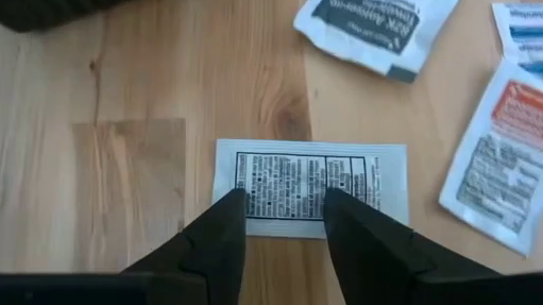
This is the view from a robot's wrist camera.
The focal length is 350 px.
**Is the white packet at (524,128) neither right of the centre nor in the exact middle of the photo?
a) yes b) no**
b

**With the gripper at the image centre, which of its sides is more likely to bump the white packet at (524,128), left or right?
a) left b) right**
b

